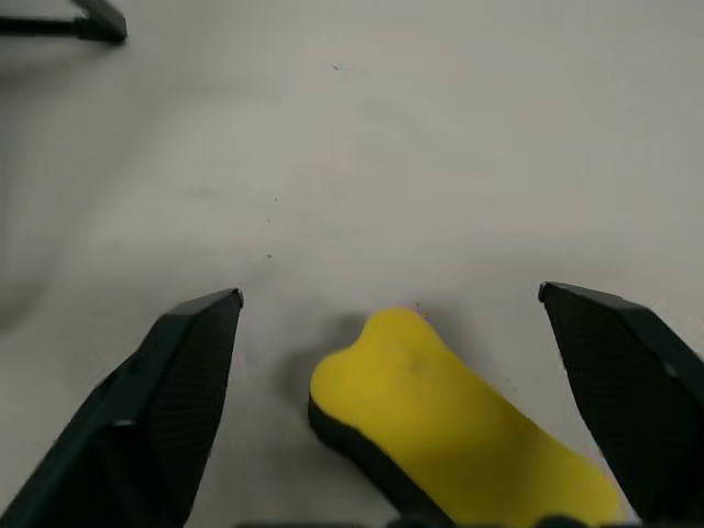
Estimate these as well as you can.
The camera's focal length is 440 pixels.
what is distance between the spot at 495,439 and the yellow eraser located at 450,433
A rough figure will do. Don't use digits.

One centimetre.

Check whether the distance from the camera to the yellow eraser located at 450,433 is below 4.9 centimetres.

Nope.

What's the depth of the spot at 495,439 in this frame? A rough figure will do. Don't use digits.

Ten centimetres.

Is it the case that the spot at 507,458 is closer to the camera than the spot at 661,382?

Nope.

